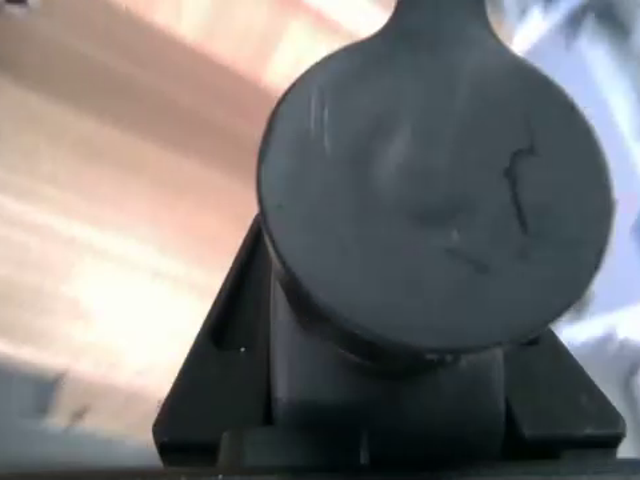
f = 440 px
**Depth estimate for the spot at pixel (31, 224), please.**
41.2 cm

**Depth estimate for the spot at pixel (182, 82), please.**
57.8 cm

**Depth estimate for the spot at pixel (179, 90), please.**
57.2 cm

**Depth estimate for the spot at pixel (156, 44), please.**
57.8 cm

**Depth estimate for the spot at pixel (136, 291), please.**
44.7 cm

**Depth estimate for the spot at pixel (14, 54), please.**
46.9 cm

